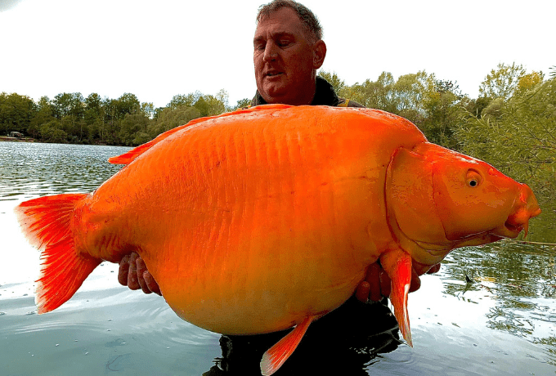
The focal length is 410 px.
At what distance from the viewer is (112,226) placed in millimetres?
1846

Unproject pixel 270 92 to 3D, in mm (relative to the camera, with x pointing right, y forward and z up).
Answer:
(-60, 3225, 741)

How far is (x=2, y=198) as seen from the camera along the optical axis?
9.40 metres

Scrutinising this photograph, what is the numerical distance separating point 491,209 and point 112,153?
178 ft

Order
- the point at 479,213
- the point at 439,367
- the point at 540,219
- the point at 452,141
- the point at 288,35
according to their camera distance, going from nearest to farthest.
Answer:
the point at 479,213
the point at 439,367
the point at 288,35
the point at 540,219
the point at 452,141

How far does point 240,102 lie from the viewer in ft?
185

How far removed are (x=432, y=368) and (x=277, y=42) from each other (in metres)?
2.49

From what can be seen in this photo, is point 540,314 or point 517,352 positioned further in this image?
point 540,314

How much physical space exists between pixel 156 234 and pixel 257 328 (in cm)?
59

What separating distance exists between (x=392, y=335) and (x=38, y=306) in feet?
7.33

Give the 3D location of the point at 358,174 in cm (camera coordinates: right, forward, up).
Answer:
(30, 156, 5)

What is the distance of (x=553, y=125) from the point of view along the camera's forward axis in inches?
208

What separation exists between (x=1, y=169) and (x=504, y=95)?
3998 centimetres

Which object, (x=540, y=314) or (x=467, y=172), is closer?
(x=467, y=172)

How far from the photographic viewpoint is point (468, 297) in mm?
3809

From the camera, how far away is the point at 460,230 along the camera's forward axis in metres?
1.56

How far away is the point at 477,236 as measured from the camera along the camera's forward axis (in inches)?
64.7

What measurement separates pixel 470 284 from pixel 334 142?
333cm

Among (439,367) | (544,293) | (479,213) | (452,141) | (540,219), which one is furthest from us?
(452,141)

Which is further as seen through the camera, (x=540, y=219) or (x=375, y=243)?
(x=540, y=219)

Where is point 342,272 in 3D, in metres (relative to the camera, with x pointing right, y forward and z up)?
(0.25, 1.61, -0.33)

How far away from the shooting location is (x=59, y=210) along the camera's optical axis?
6.57 ft

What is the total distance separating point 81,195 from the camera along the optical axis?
2027 mm
